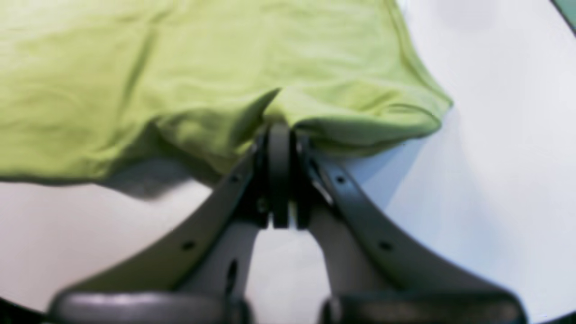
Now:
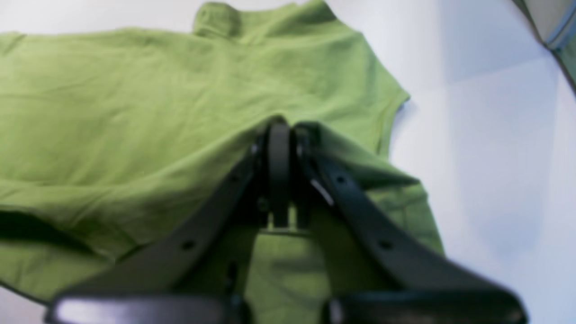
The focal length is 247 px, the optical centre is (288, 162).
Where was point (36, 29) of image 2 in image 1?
out of view
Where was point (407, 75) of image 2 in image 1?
out of view
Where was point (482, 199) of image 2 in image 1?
[444, 22]
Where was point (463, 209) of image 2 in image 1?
[430, 26]
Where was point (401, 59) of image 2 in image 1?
out of view
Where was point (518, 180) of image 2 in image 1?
[472, 14]
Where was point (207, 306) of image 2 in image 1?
on the gripper
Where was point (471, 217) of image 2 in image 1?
[436, 30]
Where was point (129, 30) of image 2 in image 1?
out of view
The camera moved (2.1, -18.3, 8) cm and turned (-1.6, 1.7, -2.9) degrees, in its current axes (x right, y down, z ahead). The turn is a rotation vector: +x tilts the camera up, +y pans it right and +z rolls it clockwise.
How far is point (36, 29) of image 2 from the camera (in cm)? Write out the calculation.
Same point in image 1: out of view, so can't triangulate
Estimated depth ≈ 26.3 cm
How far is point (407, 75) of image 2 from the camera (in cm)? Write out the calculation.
Same point in image 1: out of view, so can't triangulate
Estimated depth ≈ 25.4 cm
